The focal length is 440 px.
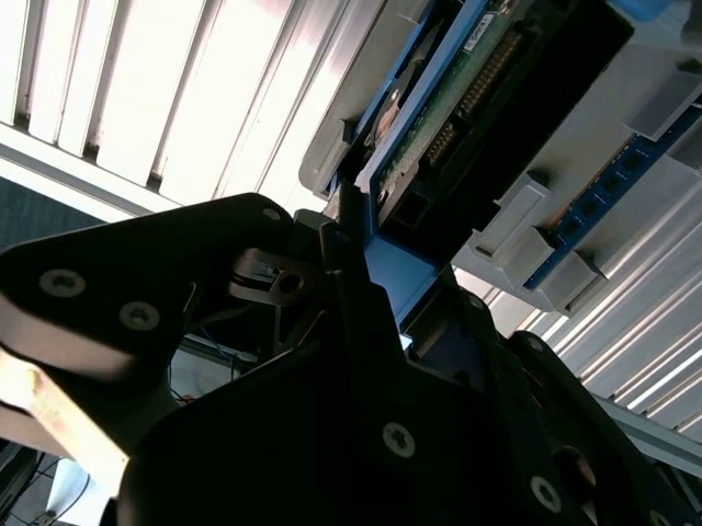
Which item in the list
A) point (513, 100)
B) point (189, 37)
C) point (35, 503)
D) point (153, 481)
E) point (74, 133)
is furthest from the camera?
point (35, 503)

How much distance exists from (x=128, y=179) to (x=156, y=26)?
0.092 meters

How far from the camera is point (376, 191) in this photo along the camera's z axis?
13.9cm

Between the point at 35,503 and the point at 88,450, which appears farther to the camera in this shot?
the point at 35,503

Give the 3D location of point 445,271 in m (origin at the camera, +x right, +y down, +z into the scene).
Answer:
(0.029, 0.003, 0.130)

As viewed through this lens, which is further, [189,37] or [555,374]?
[189,37]

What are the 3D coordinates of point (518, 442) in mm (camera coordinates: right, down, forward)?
(28, 30, 71)

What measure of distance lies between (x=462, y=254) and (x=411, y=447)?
0.229 metres

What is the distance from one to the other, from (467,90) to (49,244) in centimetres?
9.2

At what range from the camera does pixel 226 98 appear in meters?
0.244

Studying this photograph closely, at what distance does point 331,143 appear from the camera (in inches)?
9.57

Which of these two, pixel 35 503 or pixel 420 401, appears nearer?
pixel 420 401

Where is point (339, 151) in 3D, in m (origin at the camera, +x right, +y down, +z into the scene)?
(-0.005, -0.059, 0.234)

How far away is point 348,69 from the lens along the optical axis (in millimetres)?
234

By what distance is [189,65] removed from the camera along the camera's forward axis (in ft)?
0.769

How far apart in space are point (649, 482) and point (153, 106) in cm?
27.0

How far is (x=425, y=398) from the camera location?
0.077m

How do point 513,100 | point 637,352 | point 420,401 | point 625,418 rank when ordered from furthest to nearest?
point 625,418, point 637,352, point 513,100, point 420,401

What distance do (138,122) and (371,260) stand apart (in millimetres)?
201

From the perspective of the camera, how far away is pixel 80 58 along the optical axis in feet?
0.765

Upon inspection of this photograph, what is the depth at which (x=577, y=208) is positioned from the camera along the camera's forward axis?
0.851 ft

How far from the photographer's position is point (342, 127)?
0.239 metres

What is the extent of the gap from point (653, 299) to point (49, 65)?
41.6 centimetres
